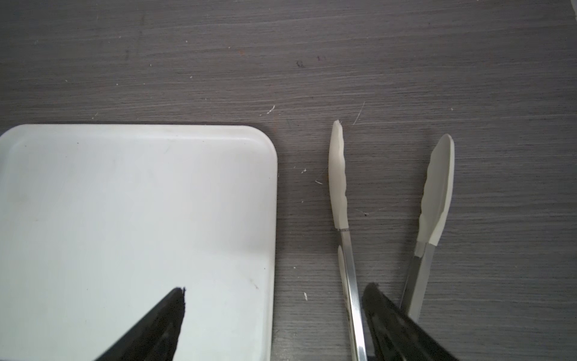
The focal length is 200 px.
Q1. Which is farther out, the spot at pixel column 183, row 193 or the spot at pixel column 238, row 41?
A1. The spot at pixel column 238, row 41.

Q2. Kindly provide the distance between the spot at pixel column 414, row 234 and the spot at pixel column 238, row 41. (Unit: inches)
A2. 10.5 inches.

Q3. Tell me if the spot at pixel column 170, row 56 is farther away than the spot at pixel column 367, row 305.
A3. Yes.

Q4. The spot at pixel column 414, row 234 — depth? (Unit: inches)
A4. 7.2 inches.

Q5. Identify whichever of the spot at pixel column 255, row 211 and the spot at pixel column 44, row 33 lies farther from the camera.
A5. The spot at pixel column 44, row 33.

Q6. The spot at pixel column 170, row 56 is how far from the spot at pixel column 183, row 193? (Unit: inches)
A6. 6.2 inches.

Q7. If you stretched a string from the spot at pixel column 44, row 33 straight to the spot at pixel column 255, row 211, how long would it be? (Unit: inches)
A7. 13.9 inches.

